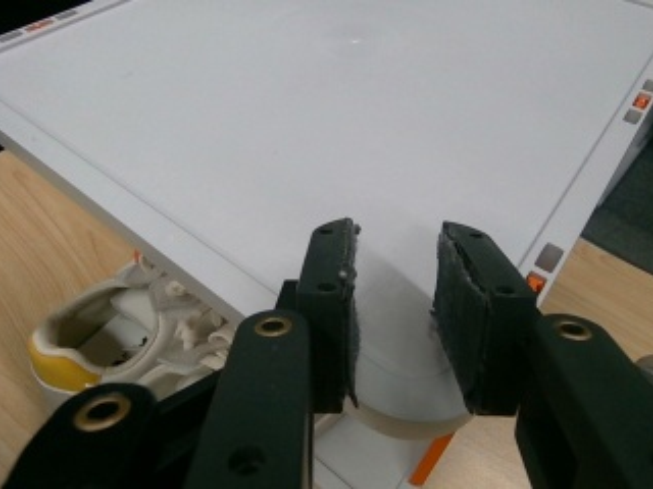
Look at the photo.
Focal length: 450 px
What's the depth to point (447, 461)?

About 241 mm.

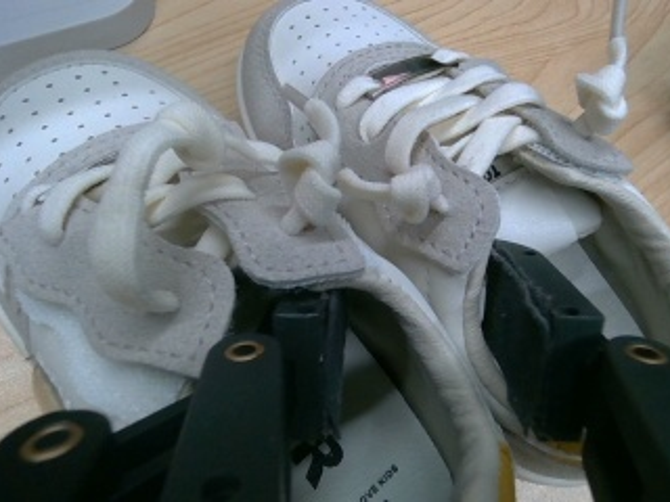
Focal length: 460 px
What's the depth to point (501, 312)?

About 83 mm.

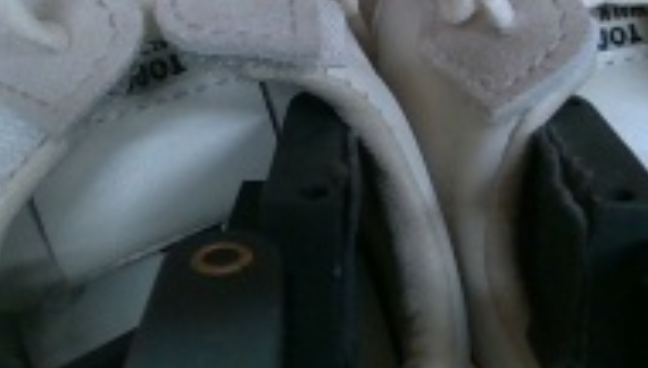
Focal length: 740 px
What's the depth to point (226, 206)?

About 96 mm.

